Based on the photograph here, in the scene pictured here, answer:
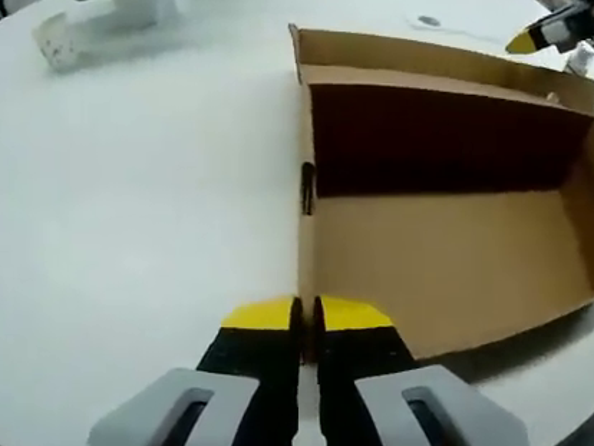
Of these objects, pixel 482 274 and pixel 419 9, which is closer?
pixel 482 274

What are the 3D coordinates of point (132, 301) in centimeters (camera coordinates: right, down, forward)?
(-11.8, 6.3, 19.5)

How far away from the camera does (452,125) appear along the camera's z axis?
184 mm

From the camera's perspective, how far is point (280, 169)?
0.819 feet

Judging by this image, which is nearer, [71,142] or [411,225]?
[411,225]

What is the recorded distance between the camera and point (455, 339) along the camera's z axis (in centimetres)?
16.6

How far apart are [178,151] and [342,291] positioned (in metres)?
0.187

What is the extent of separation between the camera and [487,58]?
0.887 feet

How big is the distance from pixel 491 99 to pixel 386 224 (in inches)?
4.54

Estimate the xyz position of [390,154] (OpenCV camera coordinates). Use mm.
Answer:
(69, -49, 210)

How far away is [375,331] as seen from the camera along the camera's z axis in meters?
0.087

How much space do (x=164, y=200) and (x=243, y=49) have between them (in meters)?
0.229

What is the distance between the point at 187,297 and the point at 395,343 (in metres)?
0.159

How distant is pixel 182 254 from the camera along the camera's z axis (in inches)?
8.41

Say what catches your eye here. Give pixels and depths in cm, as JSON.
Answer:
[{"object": "open cardboard shoe box", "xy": [459, 223], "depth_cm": 20.9}, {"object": "white table", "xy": [88, 207], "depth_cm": 22.8}]

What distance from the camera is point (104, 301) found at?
0.632 feet

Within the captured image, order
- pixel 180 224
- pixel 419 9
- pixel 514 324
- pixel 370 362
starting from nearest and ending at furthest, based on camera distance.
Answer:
pixel 370 362 < pixel 514 324 < pixel 180 224 < pixel 419 9

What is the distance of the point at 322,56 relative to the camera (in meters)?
0.286
